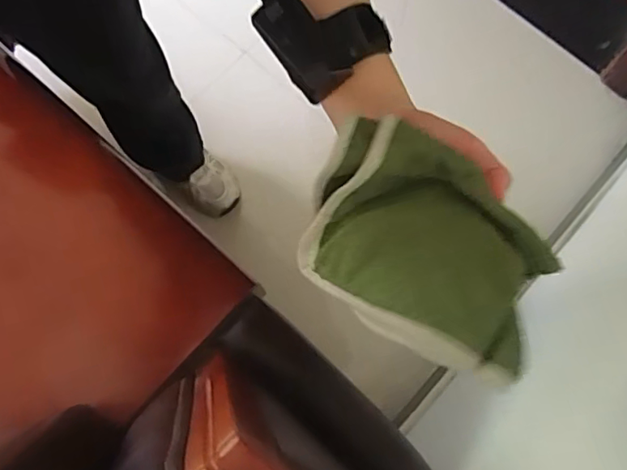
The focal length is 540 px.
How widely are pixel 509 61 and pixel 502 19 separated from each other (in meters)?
0.109

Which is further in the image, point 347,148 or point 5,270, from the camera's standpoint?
point 5,270

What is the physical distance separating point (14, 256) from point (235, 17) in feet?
3.024

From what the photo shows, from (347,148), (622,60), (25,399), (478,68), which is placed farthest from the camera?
(478,68)

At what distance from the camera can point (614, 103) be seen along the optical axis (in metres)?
1.243

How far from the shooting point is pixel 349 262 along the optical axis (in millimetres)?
321

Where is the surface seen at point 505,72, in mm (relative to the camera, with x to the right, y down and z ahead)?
(467, -394, 1308)

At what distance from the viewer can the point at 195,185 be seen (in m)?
1.111

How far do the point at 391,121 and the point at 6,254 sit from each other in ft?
1.739

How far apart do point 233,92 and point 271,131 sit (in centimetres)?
13.8

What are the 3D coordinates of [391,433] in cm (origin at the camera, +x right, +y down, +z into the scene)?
(8.7, 22.1, 59.8)

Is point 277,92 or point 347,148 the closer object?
point 347,148

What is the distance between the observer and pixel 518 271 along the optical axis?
0.289m

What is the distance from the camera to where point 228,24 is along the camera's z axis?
134.3cm

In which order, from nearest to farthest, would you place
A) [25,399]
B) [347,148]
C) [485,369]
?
[485,369], [347,148], [25,399]

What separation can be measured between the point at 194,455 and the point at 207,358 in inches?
10.10

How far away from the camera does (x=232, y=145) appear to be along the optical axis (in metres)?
1.397

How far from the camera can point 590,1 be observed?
126.7cm

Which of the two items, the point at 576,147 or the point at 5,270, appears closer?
the point at 5,270

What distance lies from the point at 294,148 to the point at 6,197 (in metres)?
0.860

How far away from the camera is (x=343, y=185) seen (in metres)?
0.306

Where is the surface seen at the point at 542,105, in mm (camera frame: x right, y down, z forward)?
(547, -309, 1287)

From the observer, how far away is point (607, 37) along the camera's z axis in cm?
124.2
